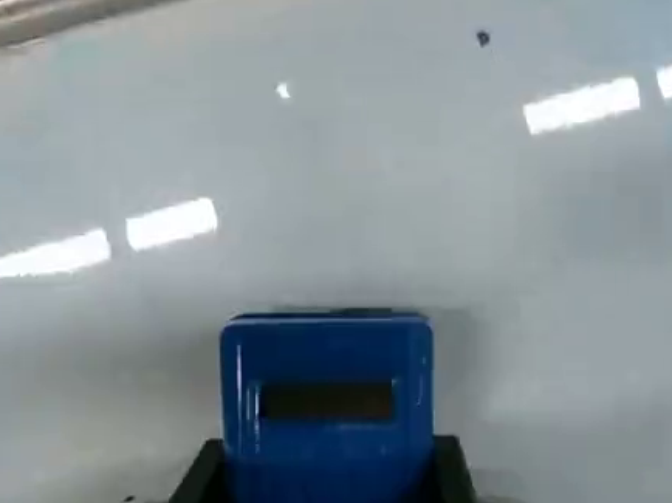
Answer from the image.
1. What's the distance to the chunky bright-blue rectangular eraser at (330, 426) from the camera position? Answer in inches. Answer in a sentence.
From the viewpoint of this photo, the chunky bright-blue rectangular eraser at (330, 426) is 5.3 in away.
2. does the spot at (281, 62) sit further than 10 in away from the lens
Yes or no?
no
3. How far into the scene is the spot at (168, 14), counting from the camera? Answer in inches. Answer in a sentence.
Relative to the camera, the spot at (168, 14) sits at a depth of 7.1 in.
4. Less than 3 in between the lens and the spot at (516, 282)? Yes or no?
no
